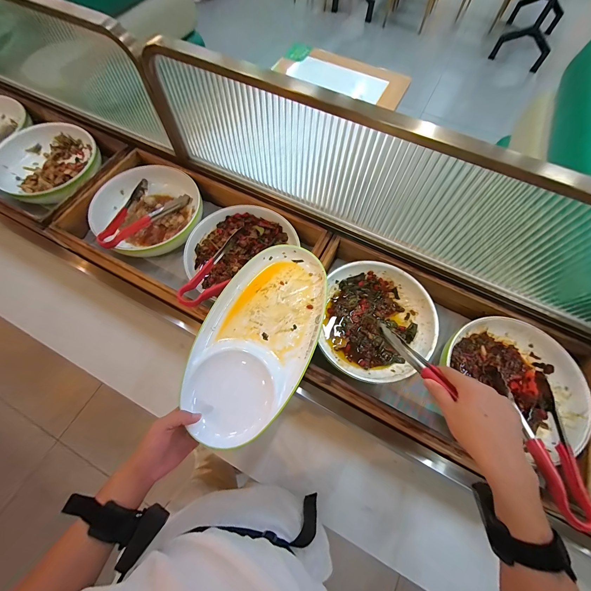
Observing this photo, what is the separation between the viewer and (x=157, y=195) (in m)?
0.695

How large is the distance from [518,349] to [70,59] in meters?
1.481

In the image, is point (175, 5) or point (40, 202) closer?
point (40, 202)

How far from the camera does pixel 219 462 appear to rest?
3.759ft

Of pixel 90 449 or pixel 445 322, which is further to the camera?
pixel 90 449

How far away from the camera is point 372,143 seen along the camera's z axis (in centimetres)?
71.0

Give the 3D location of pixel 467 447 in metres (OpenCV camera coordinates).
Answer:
(0.210, 0.186, 0.330)

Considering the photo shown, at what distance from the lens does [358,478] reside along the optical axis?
58.3 centimetres

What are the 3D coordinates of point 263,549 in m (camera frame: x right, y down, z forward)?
(-0.043, 0.336, 0.357)

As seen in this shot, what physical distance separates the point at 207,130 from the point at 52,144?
1.505 ft

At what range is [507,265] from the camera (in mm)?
787

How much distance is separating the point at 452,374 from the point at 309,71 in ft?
4.749

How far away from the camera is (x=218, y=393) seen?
0.451m

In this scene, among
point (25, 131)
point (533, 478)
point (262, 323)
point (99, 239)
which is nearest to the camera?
point (533, 478)

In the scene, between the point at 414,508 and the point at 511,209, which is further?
the point at 511,209

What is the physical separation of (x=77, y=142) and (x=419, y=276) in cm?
96.4

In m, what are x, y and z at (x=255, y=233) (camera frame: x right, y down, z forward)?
(-0.091, -0.142, 0.617)

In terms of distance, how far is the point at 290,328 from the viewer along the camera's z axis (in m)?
0.500

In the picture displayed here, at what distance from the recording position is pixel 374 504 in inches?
22.16

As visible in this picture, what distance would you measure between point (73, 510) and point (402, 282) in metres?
0.650

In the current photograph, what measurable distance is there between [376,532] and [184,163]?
922 mm

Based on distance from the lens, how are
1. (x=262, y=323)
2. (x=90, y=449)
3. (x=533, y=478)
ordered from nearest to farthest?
(x=533, y=478)
(x=262, y=323)
(x=90, y=449)

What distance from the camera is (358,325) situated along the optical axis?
0.557 meters
